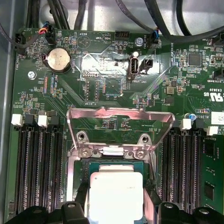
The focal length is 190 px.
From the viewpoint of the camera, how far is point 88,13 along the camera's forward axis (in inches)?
7.32

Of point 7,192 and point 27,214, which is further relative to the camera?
point 7,192

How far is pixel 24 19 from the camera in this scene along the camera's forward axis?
0.18 m

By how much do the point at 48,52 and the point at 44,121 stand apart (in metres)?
0.06

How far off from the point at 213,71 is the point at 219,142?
0.07 meters

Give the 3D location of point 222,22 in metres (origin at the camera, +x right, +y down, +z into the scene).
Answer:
(0.113, -0.092, 0.192)

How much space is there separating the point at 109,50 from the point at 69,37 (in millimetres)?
39

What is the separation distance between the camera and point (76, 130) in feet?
0.53

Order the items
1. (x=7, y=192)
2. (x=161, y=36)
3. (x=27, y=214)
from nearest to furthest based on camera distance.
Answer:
1. (x=27, y=214)
2. (x=7, y=192)
3. (x=161, y=36)

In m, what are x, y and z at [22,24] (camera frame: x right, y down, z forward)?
(-0.085, -0.084, 0.173)

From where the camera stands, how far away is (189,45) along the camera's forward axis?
0.570 feet

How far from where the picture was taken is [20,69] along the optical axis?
162 mm

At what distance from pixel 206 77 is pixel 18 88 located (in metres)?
0.17

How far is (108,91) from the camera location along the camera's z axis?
16.6cm

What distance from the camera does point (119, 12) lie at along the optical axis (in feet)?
0.61

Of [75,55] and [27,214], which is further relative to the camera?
[75,55]

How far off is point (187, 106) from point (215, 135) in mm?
36

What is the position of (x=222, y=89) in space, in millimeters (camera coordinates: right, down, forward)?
(102, -20, 172)

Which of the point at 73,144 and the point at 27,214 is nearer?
the point at 27,214

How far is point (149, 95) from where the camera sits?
168mm

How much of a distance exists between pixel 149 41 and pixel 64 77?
0.08 metres

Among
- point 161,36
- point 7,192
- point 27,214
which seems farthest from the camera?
point 161,36

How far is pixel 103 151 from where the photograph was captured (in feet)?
0.52
